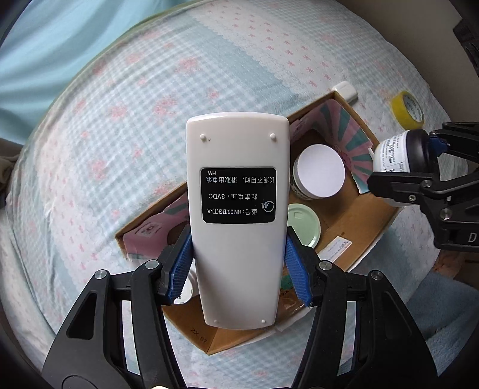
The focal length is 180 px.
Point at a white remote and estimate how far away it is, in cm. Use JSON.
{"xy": [238, 221], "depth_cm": 9.8}
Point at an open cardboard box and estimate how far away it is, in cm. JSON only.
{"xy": [353, 236], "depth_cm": 18.4}
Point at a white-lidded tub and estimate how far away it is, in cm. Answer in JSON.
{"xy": [319, 172], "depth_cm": 21.3}
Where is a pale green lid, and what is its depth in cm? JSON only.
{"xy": [302, 223], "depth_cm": 22.0}
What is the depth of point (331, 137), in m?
0.251
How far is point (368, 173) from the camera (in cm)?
21.6
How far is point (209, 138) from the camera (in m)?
0.094
